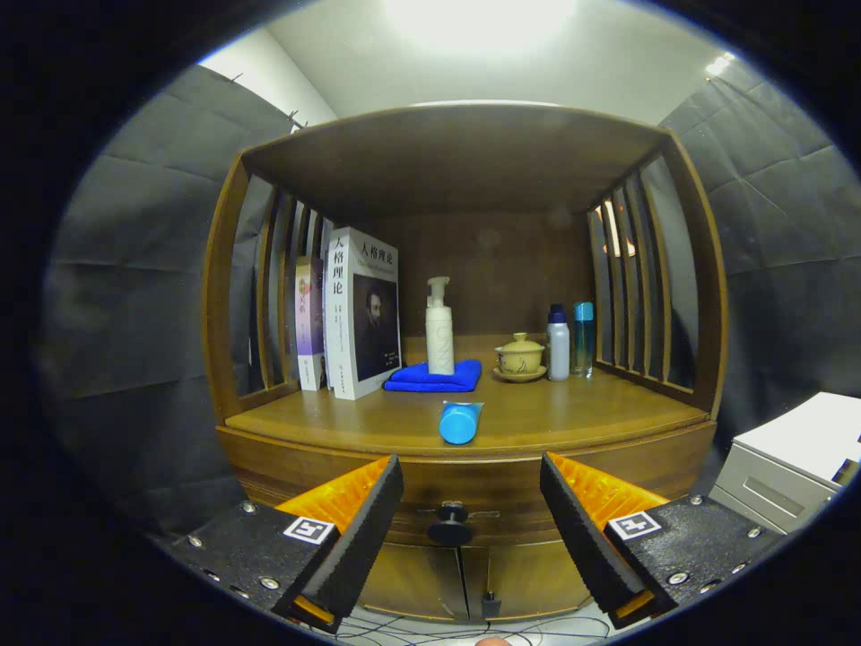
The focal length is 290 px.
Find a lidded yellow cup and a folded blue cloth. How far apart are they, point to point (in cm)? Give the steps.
Lidded yellow cup: pixel (520, 357), depth ≈ 44.7 cm
Folded blue cloth: pixel (429, 382), depth ≈ 42.4 cm
Offset across the image ≈ 14.4 cm
Depth offset = 44.7 - 42.4 = 2.3 cm
Distance = √(offset across the image² + depth offset²) = √(14.4² + 2.3²) = 14.6 cm
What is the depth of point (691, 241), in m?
0.23
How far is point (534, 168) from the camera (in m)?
0.36
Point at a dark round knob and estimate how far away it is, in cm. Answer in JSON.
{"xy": [451, 522], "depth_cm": 19.2}
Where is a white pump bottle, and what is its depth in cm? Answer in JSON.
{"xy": [440, 327], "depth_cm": 47.1}
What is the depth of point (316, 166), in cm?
29.8
